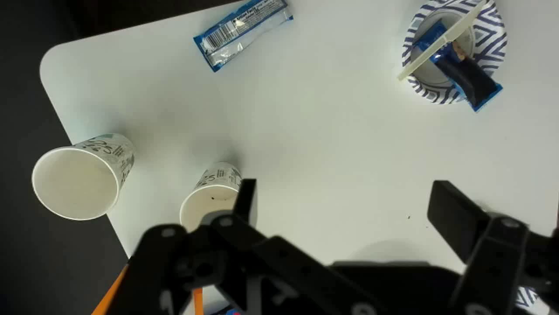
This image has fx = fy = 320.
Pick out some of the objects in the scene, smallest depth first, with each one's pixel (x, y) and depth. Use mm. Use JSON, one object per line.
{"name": "white plastic knife", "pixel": [457, 29], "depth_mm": 408}
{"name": "blue snack bar wrapper", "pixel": [220, 43], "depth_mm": 414}
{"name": "white paper cup", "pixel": [83, 180], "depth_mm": 426}
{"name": "white paper cup", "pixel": [205, 178], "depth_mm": 441}
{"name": "blue snack bar wrapper", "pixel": [472, 83], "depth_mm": 447}
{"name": "patterned paper bowl", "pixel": [485, 41], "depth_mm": 456}

